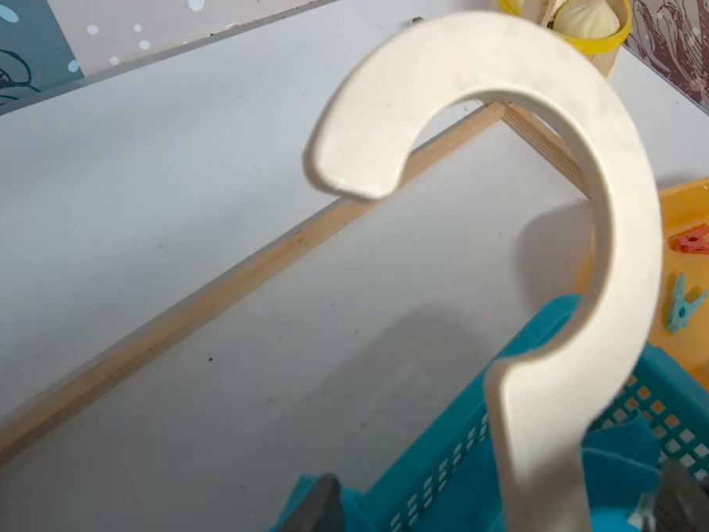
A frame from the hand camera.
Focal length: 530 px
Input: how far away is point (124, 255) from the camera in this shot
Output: 434 mm
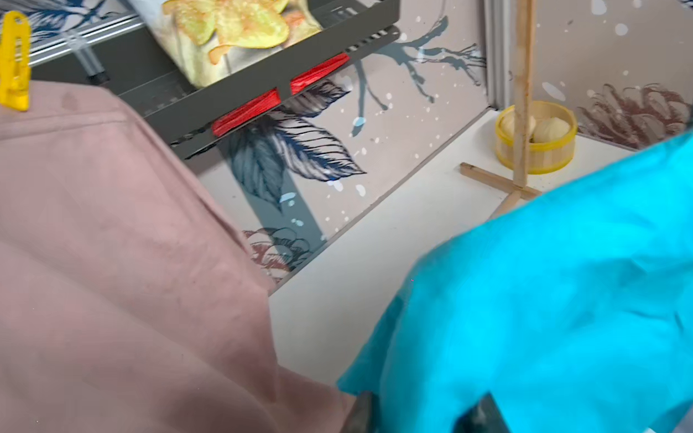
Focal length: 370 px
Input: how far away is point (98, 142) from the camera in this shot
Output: 294 mm
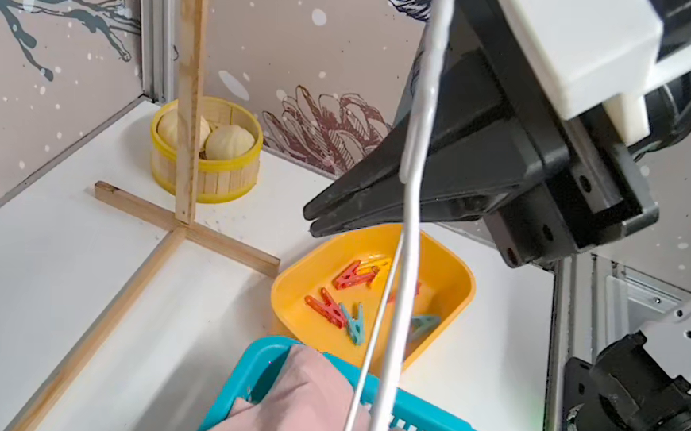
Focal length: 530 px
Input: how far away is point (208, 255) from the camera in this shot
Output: 678 mm
